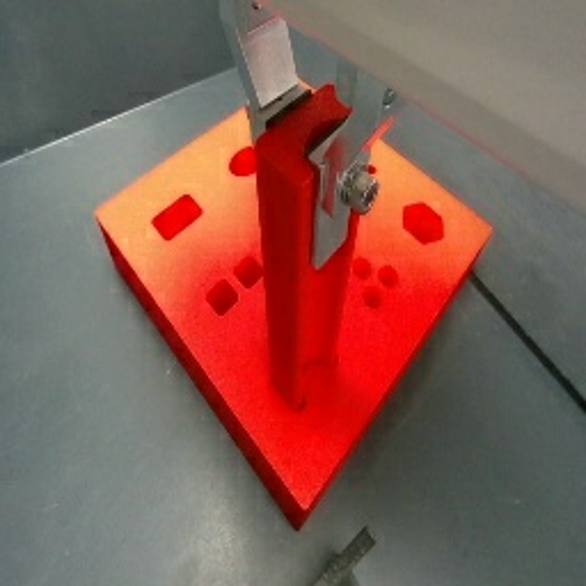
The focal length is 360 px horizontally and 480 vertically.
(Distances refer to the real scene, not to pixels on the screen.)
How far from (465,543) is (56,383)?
0.990 feet

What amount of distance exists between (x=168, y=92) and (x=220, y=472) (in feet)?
1.156

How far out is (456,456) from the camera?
25.7cm

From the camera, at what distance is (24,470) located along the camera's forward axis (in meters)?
0.238

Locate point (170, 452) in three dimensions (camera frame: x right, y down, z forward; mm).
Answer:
(-81, 84, 249)

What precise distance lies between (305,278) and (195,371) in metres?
0.132

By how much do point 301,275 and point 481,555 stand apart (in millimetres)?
198

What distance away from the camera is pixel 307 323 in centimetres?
17.3

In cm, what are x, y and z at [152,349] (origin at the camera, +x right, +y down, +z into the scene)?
(-10.6, 3.4, 28.3)

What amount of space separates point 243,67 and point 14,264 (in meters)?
0.299

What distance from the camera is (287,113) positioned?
130mm

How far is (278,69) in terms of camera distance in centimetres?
12.7

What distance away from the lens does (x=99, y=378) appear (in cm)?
27.0

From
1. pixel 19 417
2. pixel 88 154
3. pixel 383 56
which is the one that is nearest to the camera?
pixel 383 56

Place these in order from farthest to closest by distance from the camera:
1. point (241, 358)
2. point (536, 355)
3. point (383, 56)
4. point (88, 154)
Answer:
point (88, 154), point (536, 355), point (241, 358), point (383, 56)

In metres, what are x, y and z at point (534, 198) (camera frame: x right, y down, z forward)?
(0.209, -0.060, 0.298)

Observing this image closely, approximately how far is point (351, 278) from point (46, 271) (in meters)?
0.263

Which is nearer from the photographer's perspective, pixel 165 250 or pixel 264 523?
pixel 264 523

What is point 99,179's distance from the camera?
0.365m

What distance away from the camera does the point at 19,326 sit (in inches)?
11.26

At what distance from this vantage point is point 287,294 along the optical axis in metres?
0.157

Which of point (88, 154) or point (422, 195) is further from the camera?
point (88, 154)

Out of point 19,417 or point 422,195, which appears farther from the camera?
point 422,195
